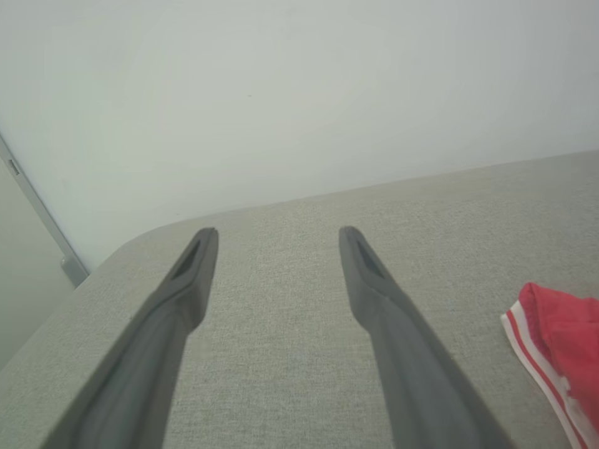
What's the depth to the point at (x=563, y=78)? A rough figure will do.
The point at (x=563, y=78) sits about 56 cm away.
Would you say the point at (x=110, y=330) or the point at (x=327, y=86) is farther from the camera?
It's the point at (x=327, y=86).
Between the point at (x=215, y=18) and the point at (x=191, y=143), which is further from where the shot was taken?
That would be the point at (x=191, y=143).
I need to know: is the point at (x=128, y=73) over 130 cm from the camera? (yes/no)
No.
Depth to the point at (x=324, y=222), please. A rough figure will do.
Estimated at 41 cm.
